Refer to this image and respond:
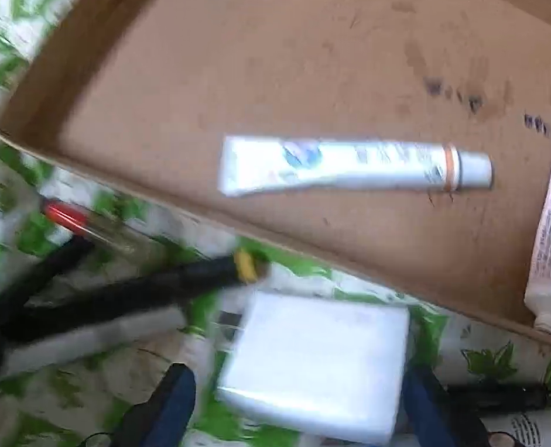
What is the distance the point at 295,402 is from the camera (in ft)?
0.328

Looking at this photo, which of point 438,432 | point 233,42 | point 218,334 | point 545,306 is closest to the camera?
point 438,432

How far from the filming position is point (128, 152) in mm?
157

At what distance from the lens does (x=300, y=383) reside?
10.4 cm

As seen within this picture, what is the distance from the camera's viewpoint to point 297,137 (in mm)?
145

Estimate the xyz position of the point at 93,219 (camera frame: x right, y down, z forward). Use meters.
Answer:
(-0.089, -0.004, 0.162)

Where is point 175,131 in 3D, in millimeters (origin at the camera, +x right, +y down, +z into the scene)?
(-45, -42, 156)

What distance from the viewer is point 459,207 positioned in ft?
0.426

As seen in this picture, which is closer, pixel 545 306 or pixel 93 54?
pixel 545 306

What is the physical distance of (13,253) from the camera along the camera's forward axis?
0.533 ft

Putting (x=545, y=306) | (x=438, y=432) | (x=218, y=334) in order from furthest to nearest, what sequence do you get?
(x=218, y=334) > (x=545, y=306) > (x=438, y=432)

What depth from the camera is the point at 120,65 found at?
178mm

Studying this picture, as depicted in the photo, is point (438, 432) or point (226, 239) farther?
point (226, 239)

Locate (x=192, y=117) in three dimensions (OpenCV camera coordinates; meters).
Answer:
(-0.038, -0.048, 0.156)

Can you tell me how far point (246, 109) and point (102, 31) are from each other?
4.72 inches

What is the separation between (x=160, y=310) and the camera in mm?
142

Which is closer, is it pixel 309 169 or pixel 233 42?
pixel 309 169

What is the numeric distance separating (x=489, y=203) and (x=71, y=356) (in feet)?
0.635

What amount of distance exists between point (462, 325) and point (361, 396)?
0.053m

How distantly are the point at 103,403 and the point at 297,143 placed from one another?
141mm

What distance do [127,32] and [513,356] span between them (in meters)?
0.264

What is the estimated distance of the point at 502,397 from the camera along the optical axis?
0.105 metres

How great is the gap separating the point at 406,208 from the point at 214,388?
10.4cm
